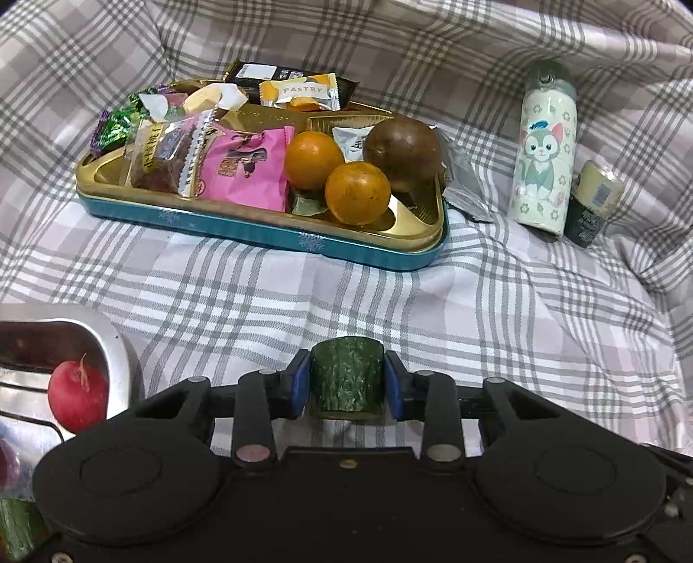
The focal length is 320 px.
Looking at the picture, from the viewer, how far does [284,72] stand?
28.4 centimetres

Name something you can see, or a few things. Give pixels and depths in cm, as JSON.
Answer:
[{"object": "brown round fruit", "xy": [402, 151], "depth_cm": 20.9}, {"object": "dark green cucumber chunk", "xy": [348, 375], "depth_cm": 13.0}, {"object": "silver tray", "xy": [114, 346], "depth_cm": 11.6}, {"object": "gold snack tin", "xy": [259, 232], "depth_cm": 19.1}]

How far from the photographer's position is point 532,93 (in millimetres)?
253

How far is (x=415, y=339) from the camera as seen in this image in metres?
0.189

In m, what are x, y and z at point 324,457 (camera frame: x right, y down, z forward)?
(-0.005, 0.037, 0.060)

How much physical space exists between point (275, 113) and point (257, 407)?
0.799 ft

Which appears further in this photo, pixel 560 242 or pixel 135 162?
pixel 560 242

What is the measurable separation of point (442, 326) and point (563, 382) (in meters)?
0.105

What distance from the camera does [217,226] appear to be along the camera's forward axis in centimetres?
19.0

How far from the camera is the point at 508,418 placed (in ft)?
0.226

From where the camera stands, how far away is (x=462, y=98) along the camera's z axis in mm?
311

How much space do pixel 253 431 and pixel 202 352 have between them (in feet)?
0.333

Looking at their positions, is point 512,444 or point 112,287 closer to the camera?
point 512,444

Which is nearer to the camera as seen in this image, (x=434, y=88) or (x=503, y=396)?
(x=503, y=396)

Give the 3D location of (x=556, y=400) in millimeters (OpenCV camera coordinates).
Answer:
(143, 82, 179)

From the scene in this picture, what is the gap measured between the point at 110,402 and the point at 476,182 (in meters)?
0.322

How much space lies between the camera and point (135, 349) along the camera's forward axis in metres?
0.144

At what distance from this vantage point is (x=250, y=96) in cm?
26.9
